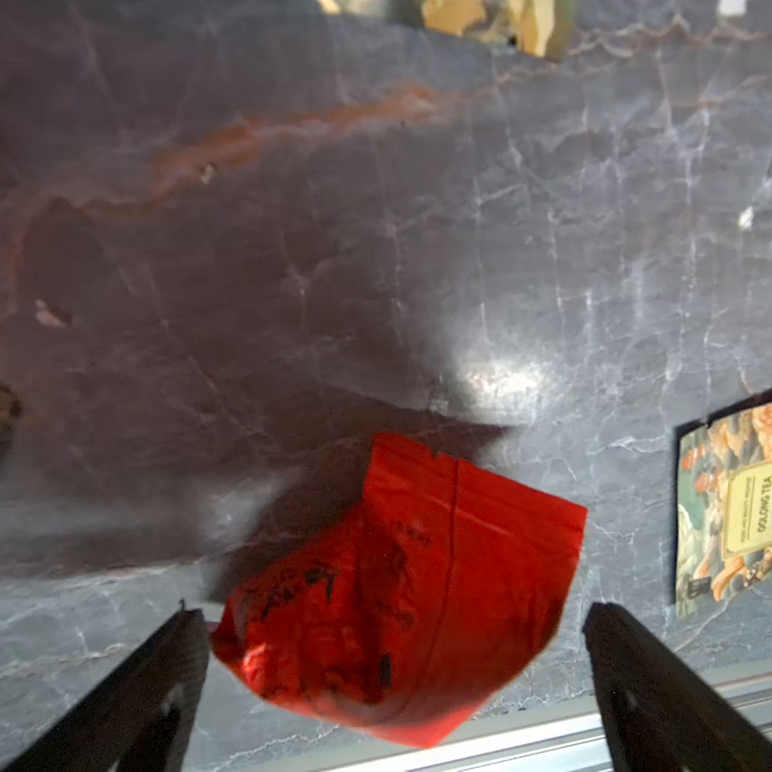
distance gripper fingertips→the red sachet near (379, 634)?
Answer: 1.5 centimetres
